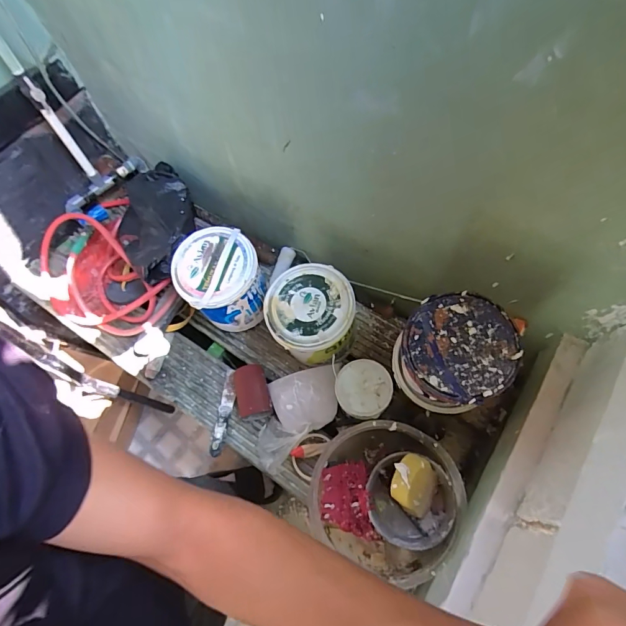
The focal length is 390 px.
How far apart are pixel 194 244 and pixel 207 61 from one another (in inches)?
13.50

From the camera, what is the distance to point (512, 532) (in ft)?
1.755

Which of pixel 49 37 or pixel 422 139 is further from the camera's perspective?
pixel 49 37

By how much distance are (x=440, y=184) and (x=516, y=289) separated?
0.222 m

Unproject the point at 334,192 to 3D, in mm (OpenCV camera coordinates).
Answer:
(39, -220, 722)

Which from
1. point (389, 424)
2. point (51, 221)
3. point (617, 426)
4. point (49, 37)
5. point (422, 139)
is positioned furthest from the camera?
point (51, 221)

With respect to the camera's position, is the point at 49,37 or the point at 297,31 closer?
the point at 297,31

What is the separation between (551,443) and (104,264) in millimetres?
1056

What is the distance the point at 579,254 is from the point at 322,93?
1.364 feet

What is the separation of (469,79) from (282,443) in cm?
69.3

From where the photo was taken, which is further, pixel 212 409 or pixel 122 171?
pixel 122 171

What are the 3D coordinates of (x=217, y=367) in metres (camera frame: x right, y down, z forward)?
(-0.231, 0.132, 0.949)

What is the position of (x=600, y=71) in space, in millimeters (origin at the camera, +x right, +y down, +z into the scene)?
(249, -209, 341)

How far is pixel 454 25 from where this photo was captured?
381 mm

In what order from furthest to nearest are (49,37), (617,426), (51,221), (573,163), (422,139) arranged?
(51,221)
(49,37)
(422,139)
(573,163)
(617,426)

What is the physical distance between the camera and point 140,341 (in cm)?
93.7

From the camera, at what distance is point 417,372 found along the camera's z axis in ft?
1.775

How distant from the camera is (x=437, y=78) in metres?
0.437

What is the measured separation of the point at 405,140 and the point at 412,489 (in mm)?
522

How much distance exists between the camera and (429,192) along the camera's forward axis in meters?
0.588

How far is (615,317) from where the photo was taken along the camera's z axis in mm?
549

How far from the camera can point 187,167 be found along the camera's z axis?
37.99 inches

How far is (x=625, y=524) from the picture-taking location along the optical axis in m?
0.301
